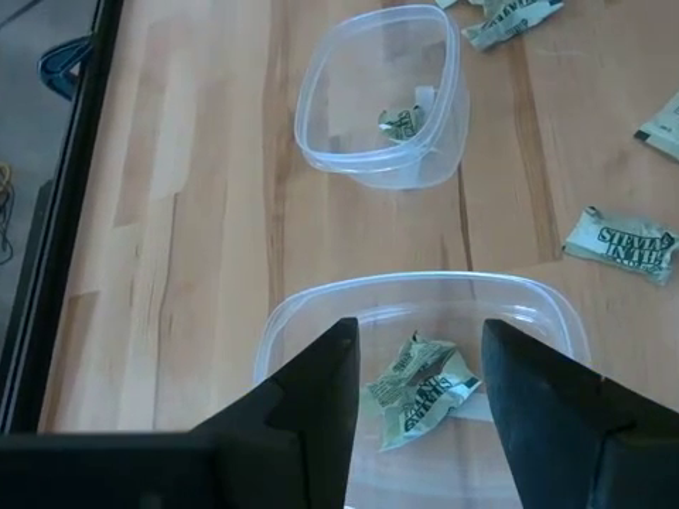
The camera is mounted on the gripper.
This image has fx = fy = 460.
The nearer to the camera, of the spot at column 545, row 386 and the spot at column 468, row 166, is the spot at column 545, row 386.
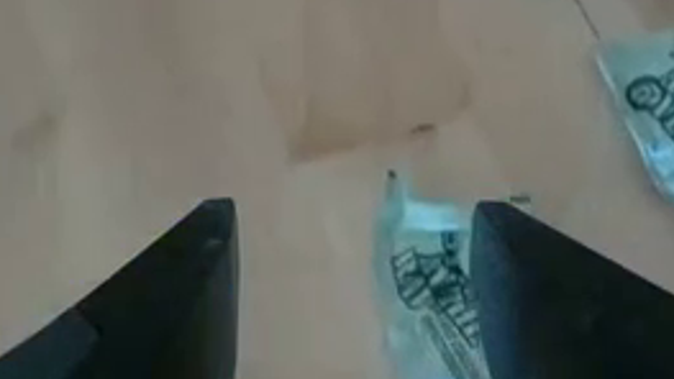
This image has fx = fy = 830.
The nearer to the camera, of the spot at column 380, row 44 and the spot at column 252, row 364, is the spot at column 252, row 364.
